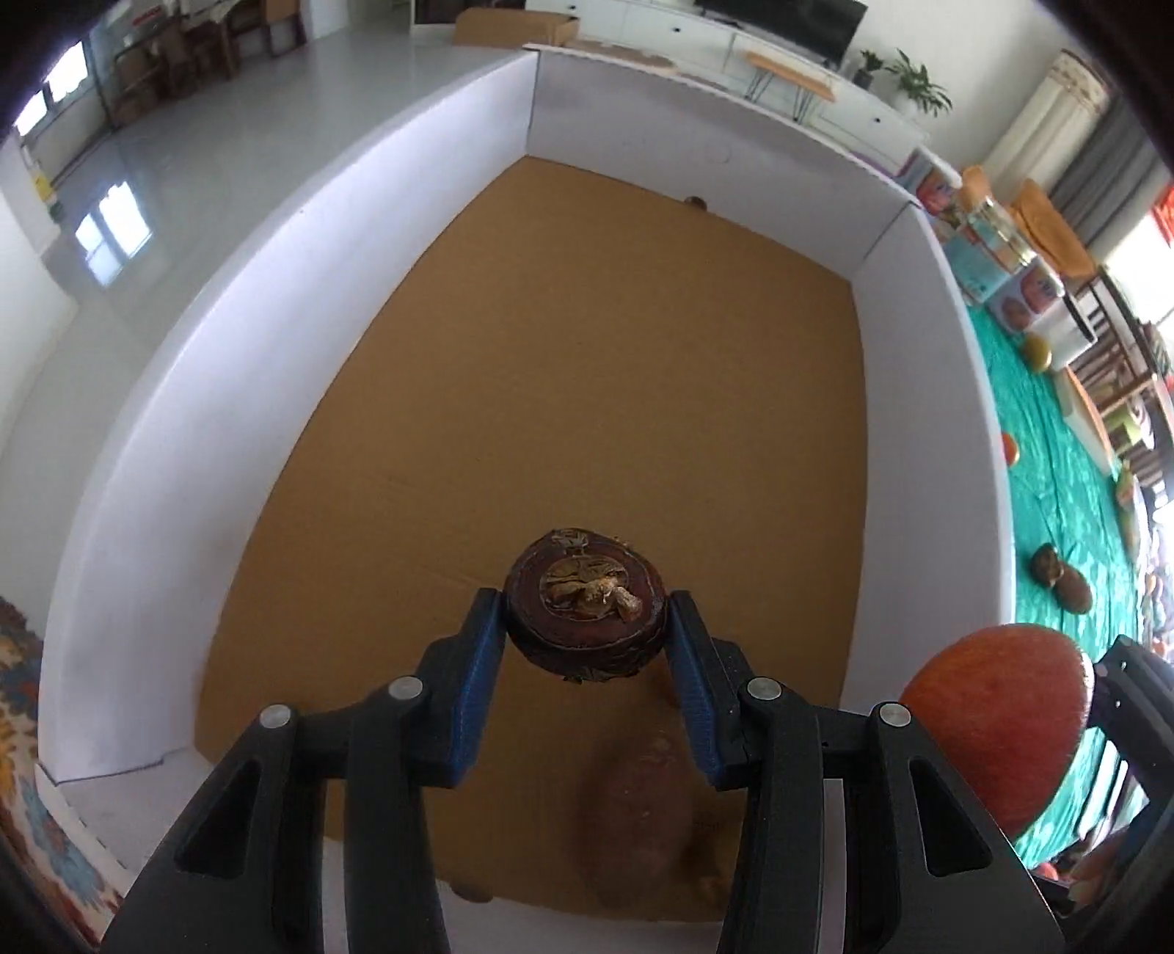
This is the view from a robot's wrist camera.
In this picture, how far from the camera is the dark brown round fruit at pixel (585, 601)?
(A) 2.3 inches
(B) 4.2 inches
(B)
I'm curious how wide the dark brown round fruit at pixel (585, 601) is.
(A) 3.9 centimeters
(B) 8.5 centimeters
(A)
